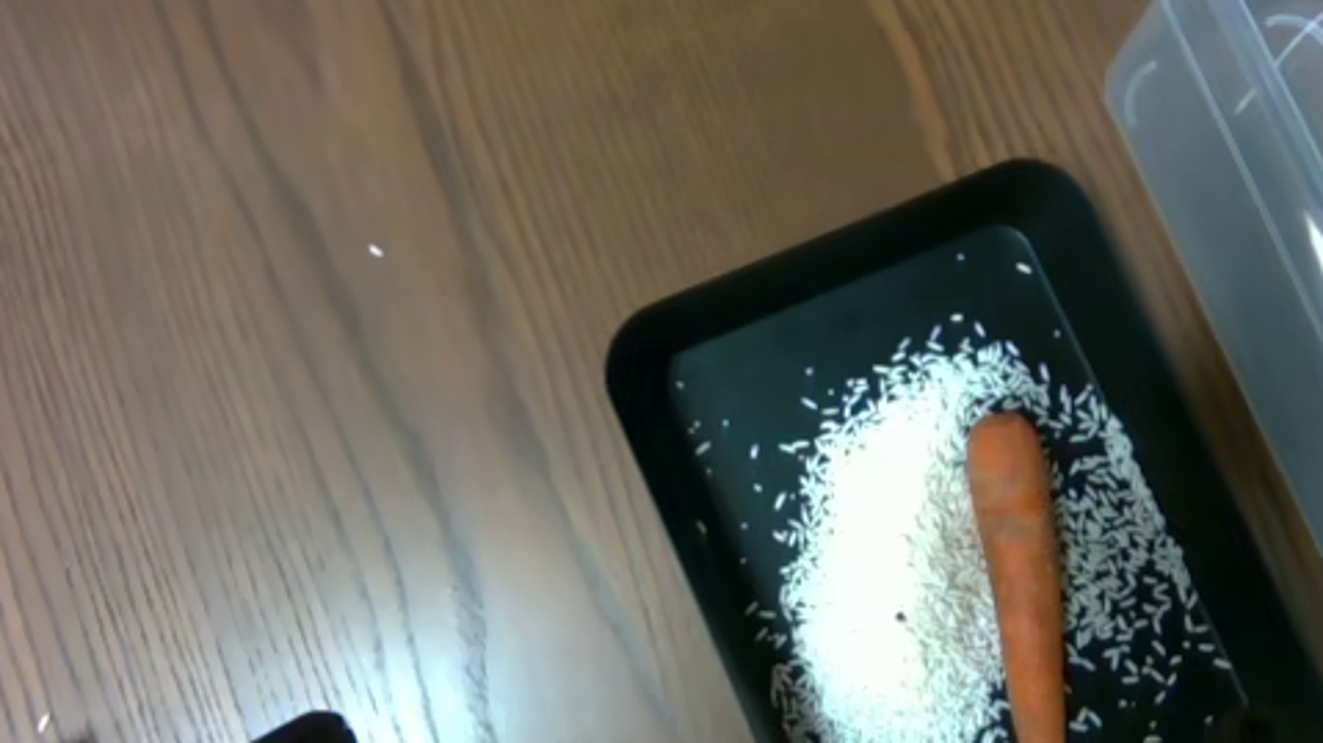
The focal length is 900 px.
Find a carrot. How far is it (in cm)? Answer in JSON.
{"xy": [1012, 592], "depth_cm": 32.6}
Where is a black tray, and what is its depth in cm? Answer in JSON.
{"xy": [716, 454], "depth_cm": 34.6}
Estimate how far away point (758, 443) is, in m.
0.347
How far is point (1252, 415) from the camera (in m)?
0.357
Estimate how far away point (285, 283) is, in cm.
35.1
